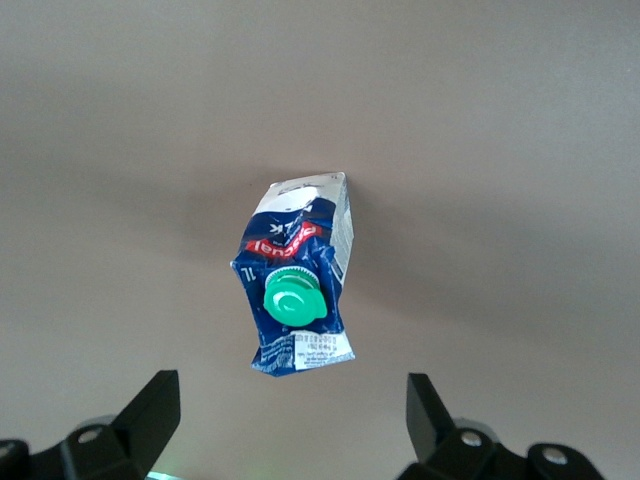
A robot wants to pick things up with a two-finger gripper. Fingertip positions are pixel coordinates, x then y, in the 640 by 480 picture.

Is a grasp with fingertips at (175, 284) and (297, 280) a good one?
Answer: No

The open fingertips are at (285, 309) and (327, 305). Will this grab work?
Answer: No

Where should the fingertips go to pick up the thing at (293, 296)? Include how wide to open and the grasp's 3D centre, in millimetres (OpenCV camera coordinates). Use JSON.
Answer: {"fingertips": [[245, 300], [361, 277]], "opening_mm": 73, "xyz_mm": [-12, 29, 236]}

